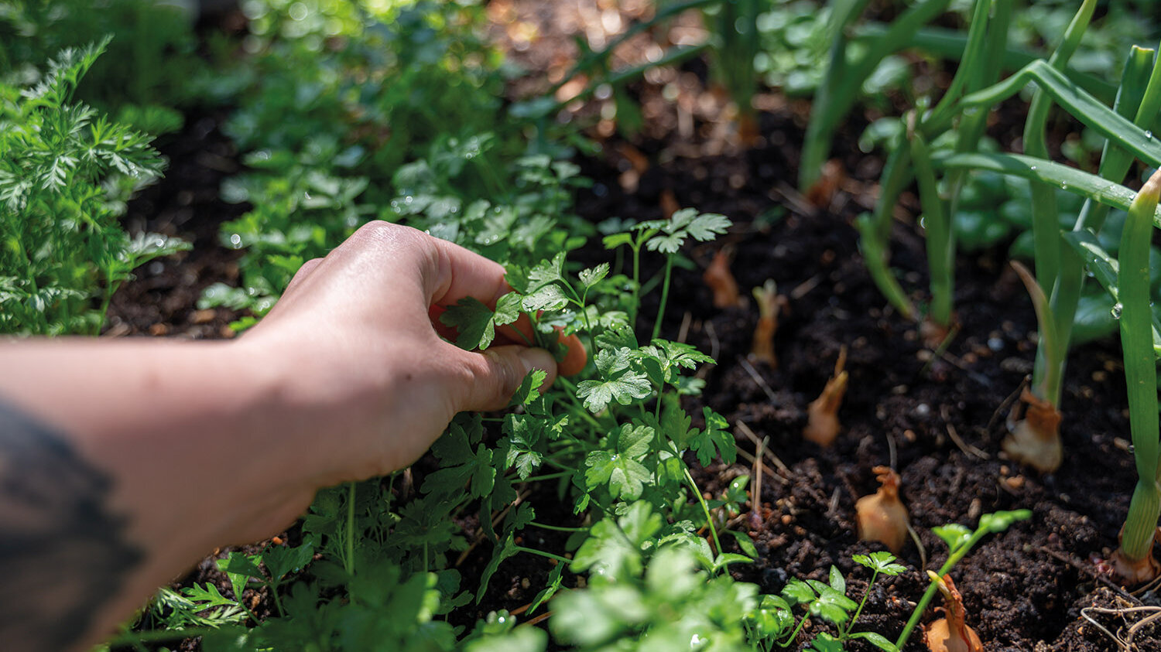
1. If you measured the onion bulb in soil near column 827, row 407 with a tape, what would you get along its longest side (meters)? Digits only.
0.055
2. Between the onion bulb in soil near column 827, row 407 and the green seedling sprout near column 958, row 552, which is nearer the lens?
green seedling sprout
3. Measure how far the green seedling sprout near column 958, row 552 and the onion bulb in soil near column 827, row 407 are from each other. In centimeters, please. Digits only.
16.6
